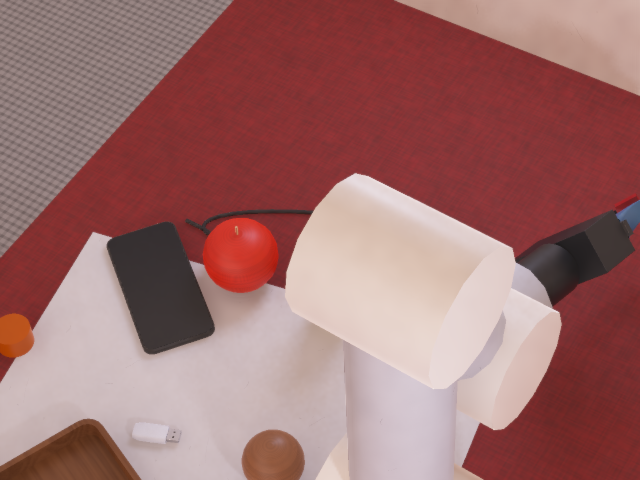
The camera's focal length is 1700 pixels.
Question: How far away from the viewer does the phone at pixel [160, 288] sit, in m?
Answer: 1.68

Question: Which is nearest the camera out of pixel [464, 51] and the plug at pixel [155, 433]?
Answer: plug at pixel [155, 433]

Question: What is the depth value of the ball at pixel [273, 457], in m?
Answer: 1.50

